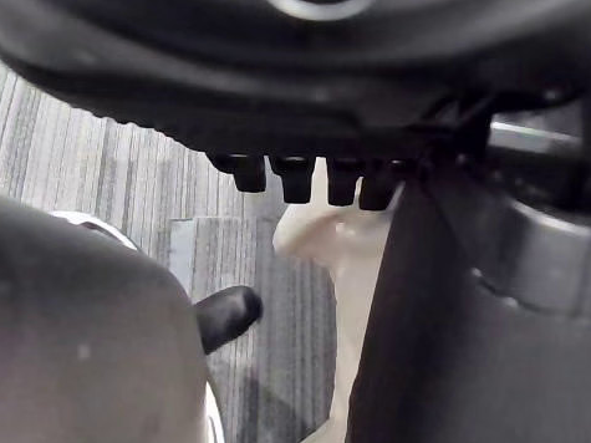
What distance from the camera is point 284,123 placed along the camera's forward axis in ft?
0.20

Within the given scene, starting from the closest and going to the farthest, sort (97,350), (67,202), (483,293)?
1. (483,293)
2. (97,350)
3. (67,202)

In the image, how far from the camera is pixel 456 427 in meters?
0.05

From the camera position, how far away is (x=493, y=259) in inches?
1.75

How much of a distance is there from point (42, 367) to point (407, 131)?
8.3cm

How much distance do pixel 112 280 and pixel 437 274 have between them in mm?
88

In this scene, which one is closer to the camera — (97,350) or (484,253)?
(484,253)

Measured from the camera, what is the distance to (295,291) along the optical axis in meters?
0.60

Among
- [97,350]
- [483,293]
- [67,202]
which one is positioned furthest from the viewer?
[67,202]

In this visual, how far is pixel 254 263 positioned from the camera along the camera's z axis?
0.60 m

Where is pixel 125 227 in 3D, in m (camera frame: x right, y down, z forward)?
(-0.264, 0.009, 0.606)

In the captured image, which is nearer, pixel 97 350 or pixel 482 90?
pixel 482 90

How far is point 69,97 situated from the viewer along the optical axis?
64 mm

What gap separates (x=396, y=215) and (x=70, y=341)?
0.07 meters

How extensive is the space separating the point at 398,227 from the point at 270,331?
545 millimetres

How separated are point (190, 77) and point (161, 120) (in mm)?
16

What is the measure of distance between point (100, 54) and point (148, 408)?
93 millimetres

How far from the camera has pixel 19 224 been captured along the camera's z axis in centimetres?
9.2

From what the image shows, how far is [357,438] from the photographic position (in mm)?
69

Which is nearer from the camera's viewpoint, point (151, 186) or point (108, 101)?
point (108, 101)

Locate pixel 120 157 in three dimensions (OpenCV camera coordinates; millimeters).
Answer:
(-282, -103, 630)

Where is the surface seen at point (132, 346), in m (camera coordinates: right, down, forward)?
(-0.043, 0.034, 0.105)

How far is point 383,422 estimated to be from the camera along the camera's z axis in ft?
0.20
